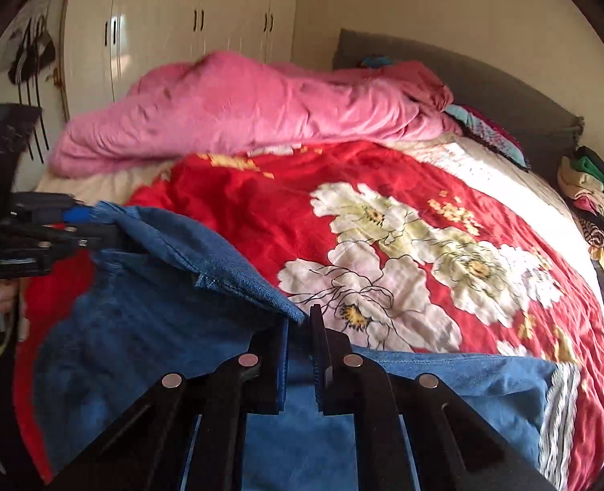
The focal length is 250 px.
How distant is point (211,112) from point (195,76)?
1. 0.121 m 2. 0.080 m 3. 0.184 m 4. 0.052 m
Answer: 2. 0.080 m
What's the as-the-crow-flies distance from point (217,175) to point (358,370)?
1. 0.301 m 2. 0.062 m 3. 0.137 m 4. 0.660 m
Answer: 1. 0.301 m
Next, the distance between point (504,238) and point (418,140).
1. 0.799 m 2. 0.354 m 3. 0.532 m
Answer: 3. 0.532 m
farther from camera: point (211,112) than point (358,370)?
1. Yes 2. No
Answer: 1. Yes
Compare the depth of point (290,132) and point (195,76); which is closer to the camera?
1. point (195,76) 2. point (290,132)
Answer: 1. point (195,76)
Could you figure out which of point (418,140) and point (217,175) is farther away?
1. point (418,140) 2. point (217,175)
Answer: 1. point (418,140)
Find the depth of point (504,238).
1. 0.958 m 2. 0.325 m 3. 1.646 m 4. 0.558 m
Answer: 2. 0.325 m
